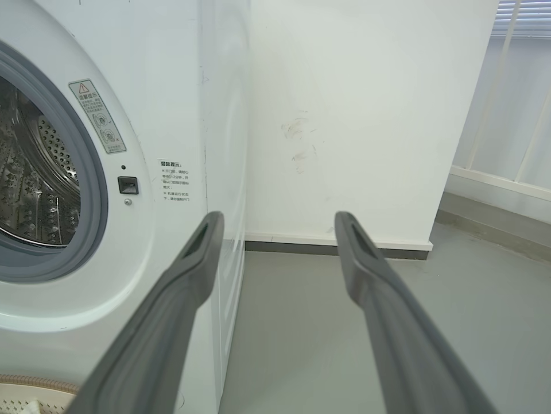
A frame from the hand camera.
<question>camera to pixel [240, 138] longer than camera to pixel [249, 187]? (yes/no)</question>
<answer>No.</answer>
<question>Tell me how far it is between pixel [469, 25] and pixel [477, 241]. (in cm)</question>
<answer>87.6 centimetres.</answer>
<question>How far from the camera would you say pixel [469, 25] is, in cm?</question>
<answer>79.4 centimetres.</answer>
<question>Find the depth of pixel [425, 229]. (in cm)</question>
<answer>104.9 centimetres.</answer>
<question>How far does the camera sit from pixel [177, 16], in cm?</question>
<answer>25.7 centimetres.</answer>
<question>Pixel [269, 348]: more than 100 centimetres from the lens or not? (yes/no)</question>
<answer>No.</answer>
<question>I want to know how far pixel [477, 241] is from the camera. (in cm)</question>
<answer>123.3 centimetres.</answer>
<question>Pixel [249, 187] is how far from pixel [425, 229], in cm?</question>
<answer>66.6 centimetres.</answer>
